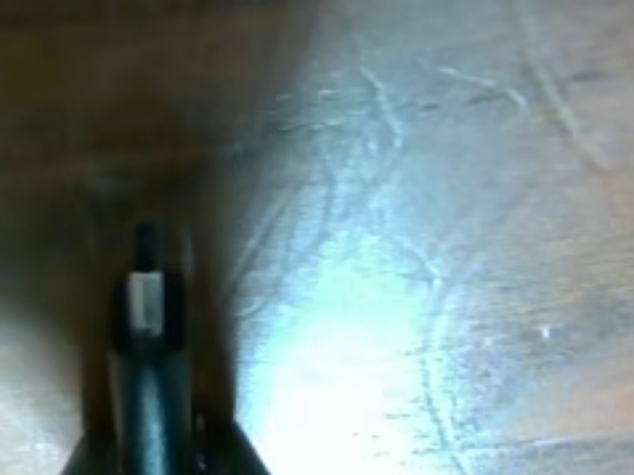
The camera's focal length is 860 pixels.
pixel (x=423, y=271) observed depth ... 8 centimeters.
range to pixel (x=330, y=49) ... 6 centimeters.
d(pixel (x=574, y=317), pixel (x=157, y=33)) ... 5 centimeters.
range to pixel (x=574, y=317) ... 9 centimeters.
